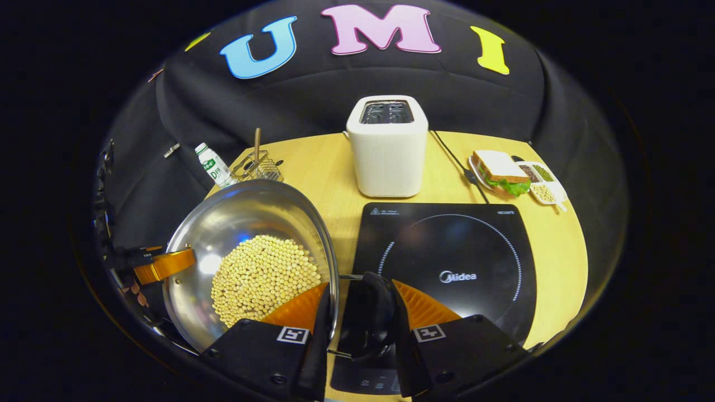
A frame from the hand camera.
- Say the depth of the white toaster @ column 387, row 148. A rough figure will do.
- approx. 25 centimeters
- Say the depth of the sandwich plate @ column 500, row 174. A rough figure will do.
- approx. 27 centimeters
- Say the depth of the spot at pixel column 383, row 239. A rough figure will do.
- approx. 25 centimeters
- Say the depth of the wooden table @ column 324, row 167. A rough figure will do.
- approx. 46 centimeters
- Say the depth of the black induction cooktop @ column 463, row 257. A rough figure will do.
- approx. 20 centimeters
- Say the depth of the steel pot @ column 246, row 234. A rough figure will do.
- approx. 21 centimeters
